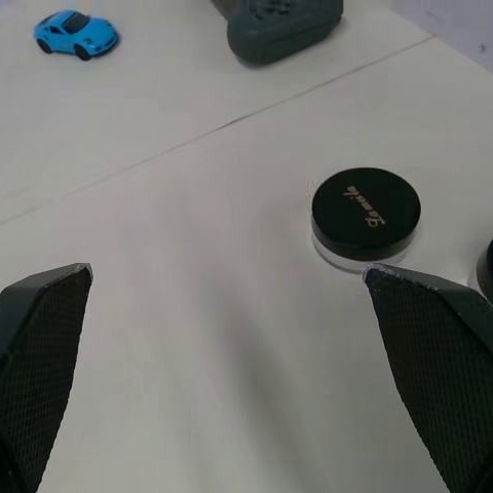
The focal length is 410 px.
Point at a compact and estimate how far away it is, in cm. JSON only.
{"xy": [366, 207], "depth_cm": 20.6}
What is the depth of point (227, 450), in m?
0.178
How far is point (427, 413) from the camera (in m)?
0.073
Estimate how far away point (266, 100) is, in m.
0.316
